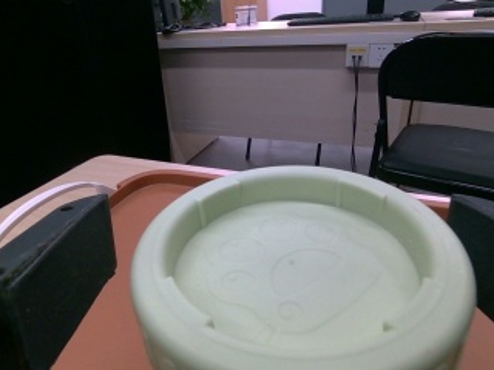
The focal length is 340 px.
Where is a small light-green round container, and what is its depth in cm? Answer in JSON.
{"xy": [303, 270], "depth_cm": 7.2}
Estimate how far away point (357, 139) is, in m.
1.411
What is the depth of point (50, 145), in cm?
122.7
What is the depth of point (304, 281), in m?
0.069
